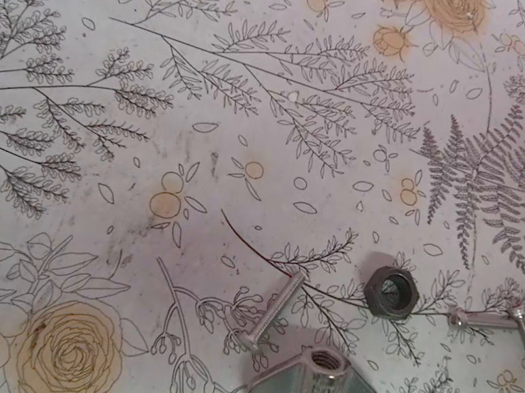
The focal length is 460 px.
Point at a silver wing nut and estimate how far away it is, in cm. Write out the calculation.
Pixel: (313, 381)
Edges: (257, 376), (372, 387)
Apparent span = sqrt((372 - 257)^2 + (387 - 376)^2) = 116 px
Physical span: about 4.8 cm
Depth = focal length * physical span / apparent span = 460 * 4.8 / 116 = 19.0 cm
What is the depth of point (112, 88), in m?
0.208
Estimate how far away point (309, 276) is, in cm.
20.8
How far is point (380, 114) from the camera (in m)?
0.241
